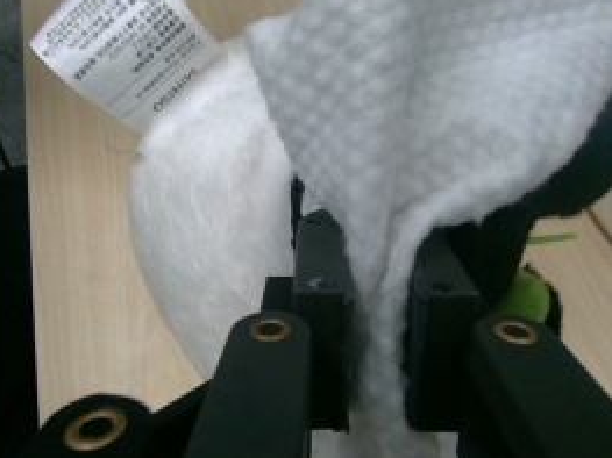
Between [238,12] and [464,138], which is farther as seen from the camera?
[238,12]

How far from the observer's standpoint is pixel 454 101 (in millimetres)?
92

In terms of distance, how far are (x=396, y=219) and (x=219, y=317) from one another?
6.4 centimetres

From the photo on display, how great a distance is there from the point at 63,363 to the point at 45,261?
6.8 cm

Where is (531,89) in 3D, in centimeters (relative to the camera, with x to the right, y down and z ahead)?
(4.1, -2.6, 9.1)

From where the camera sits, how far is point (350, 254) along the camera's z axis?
0.299 ft

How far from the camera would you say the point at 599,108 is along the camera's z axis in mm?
93

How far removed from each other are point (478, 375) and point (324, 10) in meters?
0.063

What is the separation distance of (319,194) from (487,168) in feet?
0.103

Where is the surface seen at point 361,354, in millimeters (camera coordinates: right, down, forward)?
(10, 21, 87)

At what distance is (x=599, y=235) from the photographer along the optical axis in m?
0.327

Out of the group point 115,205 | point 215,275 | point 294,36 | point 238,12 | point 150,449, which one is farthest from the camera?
point 238,12

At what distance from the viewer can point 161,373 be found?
0.958ft

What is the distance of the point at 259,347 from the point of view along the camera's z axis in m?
0.066

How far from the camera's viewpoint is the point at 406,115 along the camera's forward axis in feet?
0.293

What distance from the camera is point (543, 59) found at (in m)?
0.093

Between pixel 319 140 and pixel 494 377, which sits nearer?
pixel 494 377

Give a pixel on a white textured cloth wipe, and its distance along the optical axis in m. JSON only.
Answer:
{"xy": [436, 108], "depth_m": 0.092}
